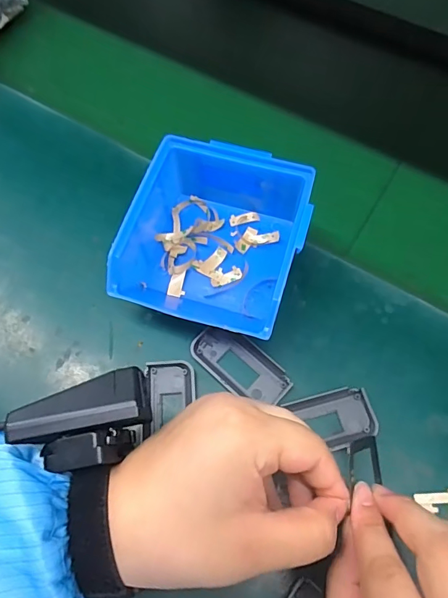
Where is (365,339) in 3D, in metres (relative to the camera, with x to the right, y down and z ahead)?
(0.109, 0.031, 0.337)

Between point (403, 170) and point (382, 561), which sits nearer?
point (382, 561)

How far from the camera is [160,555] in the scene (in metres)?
0.189

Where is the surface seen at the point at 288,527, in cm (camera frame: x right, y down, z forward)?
(2.9, 10.3, 19.8)

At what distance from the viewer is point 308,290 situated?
1.161 feet

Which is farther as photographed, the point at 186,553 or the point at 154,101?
the point at 154,101

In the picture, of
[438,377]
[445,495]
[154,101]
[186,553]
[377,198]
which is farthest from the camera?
[154,101]

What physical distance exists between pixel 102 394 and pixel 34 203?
0.233m

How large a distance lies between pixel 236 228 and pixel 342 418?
6.86 inches

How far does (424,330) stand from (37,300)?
30.6 cm

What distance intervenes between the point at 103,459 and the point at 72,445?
1.8cm

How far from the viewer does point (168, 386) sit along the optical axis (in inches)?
12.57

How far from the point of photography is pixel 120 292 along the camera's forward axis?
313 millimetres

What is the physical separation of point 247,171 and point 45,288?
189mm

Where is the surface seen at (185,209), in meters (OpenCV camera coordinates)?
(-0.033, -0.077, 0.380)

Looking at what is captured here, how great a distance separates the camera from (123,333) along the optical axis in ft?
1.113

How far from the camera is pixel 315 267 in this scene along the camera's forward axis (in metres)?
0.362

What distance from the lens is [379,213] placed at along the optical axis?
40.9 centimetres

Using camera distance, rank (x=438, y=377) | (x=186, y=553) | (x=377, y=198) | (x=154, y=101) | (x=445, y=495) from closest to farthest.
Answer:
(x=186, y=553) < (x=445, y=495) < (x=438, y=377) < (x=377, y=198) < (x=154, y=101)

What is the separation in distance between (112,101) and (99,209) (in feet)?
0.531

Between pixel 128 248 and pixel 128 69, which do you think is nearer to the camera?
pixel 128 248

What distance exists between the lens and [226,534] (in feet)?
0.613

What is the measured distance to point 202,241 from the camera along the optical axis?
0.360m
